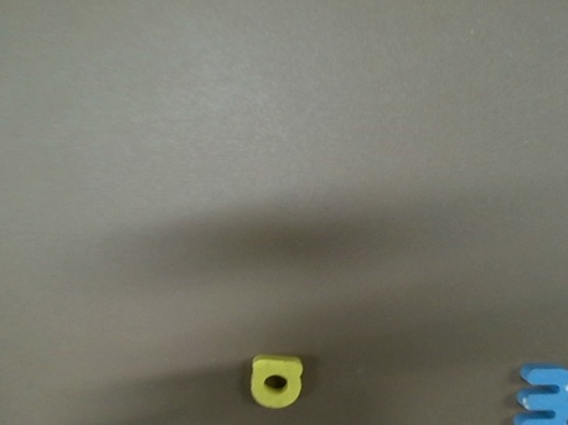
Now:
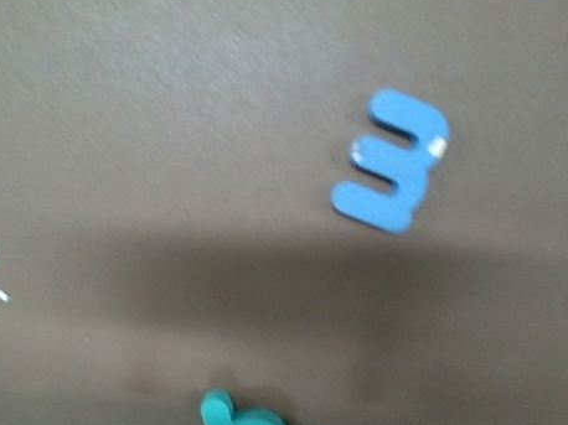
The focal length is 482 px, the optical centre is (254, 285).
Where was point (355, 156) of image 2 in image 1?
[525, 406]
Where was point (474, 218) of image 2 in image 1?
out of view
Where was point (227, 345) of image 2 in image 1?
out of view
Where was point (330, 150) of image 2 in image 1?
[506, 401]
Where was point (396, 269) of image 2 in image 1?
out of view
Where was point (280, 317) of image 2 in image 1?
out of view
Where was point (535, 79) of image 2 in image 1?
out of view
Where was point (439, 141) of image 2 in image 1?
out of view
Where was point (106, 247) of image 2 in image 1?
out of view
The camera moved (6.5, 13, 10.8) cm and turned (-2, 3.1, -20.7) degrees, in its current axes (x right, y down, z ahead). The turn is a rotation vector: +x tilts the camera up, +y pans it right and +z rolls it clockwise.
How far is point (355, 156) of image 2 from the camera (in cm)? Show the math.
Match in image 1: (525, 406)
Lens distortion: small
Corrected for the turn = (525, 406) rotated by (2, -3.1, 20.7) degrees = (435, 466)
Disparity in y = 466 - 156 = 310 px
Pixels from centre = 466 - 285 = 181 px
Depth = (focal length * move down - pixels from centre * move ahead) / disparity = (482 * 13 - 181 * 10.8) / 310 = (6266 - 1954.8) / 310 = 4311.2 / 310 = 13.9 cm
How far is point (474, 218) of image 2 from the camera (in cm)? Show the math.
Match in image 1: out of view, so can't triangulate
Depth by eye ~ 14.7 cm
